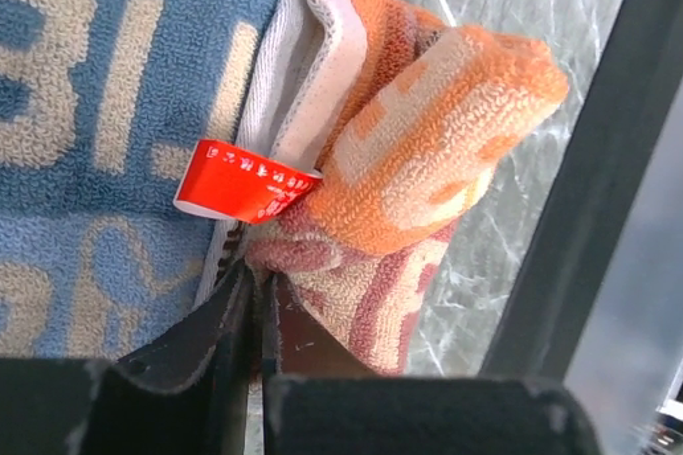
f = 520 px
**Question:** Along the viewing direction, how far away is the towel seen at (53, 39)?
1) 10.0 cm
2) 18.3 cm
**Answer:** 1)

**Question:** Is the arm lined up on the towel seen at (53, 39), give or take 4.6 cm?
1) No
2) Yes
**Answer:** 1)

